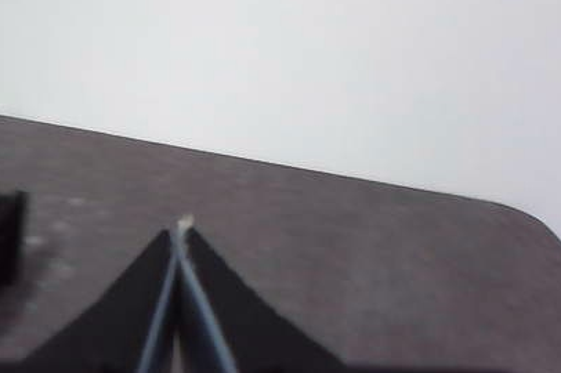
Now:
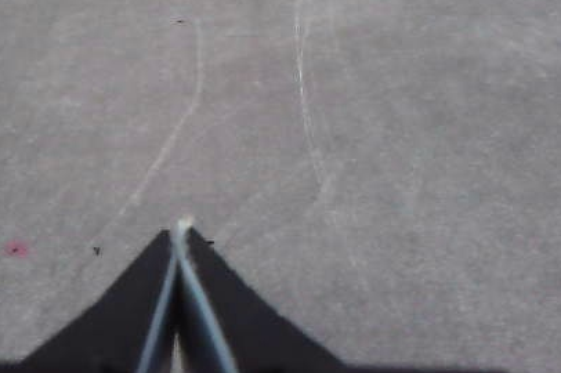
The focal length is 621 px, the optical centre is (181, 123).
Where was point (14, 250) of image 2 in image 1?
out of view
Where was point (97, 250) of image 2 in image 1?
out of view
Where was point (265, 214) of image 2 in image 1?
out of view
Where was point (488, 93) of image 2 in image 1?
out of view
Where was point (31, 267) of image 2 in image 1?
out of view
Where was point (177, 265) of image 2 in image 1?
on the gripper
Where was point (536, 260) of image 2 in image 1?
out of view
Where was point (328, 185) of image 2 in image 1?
out of view
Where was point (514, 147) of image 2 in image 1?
out of view
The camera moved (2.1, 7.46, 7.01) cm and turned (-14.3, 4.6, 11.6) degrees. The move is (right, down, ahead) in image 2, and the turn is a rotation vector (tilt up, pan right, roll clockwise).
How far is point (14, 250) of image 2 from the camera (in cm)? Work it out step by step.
In image 1: out of view, so can't triangulate
Estimated depth ≈ 29.2 cm
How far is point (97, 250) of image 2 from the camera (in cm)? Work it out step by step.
In image 1: out of view, so can't triangulate
Estimated depth ≈ 29.4 cm
